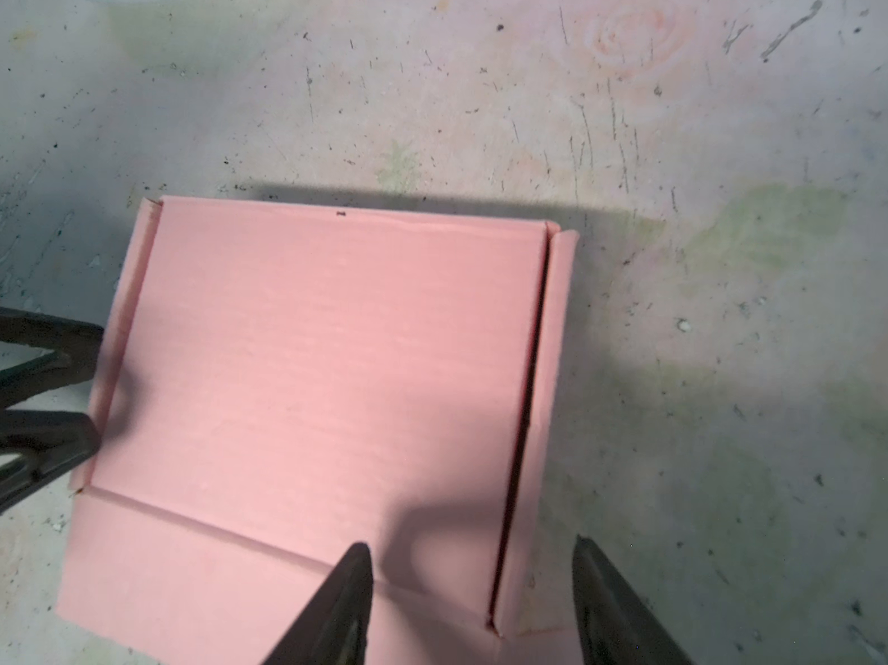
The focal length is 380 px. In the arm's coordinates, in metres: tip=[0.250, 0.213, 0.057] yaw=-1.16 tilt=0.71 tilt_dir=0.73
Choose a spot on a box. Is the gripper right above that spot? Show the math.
Box: at (326, 371)
Spot straight below the gripper: (468, 554)
Offset right in the image ≈ -0.043 m
Offset up in the image ≈ 0.046 m
Image right, in the arm's axes = (cos(yaw), sin(yaw)) = (cos(-1.16), sin(-1.16)) = (0.399, -0.917)
Image up, in the arm's axes = (-sin(yaw), cos(yaw)) = (0.917, 0.399)
Move = offset right · image right + offset up · image up = -0.043 · (0.399, -0.917) + 0.046 · (0.917, 0.399) = (0.025, 0.058) m
New position = tip + move = (0.250, 0.213) + (0.025, 0.058) = (0.275, 0.271) m
Length of the move = √(0.025² + 0.058²) = 0.063 m
Lined up (within 0.02 m)? 0.063 ≥ 0.02, so no
